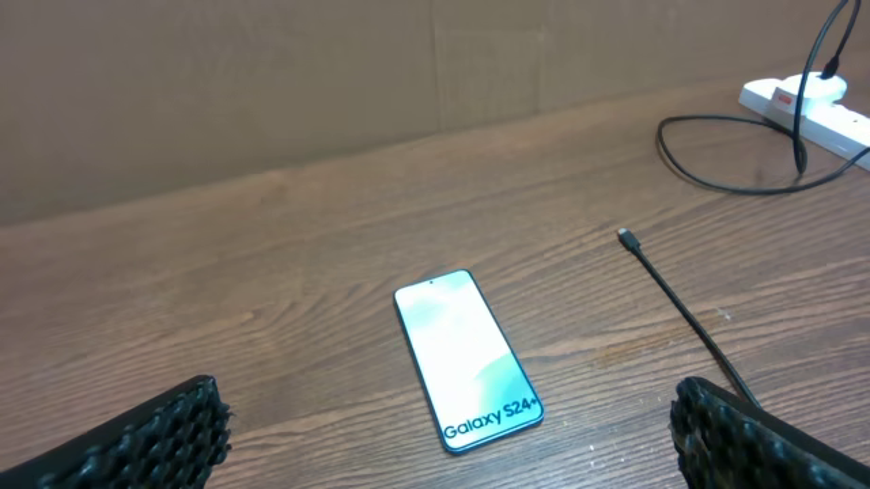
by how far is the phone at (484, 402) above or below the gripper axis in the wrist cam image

Just 6.8 inches down.

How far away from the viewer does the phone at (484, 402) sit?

It's 12.6 inches away.

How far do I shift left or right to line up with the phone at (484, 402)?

About 1.4 inches to the right.

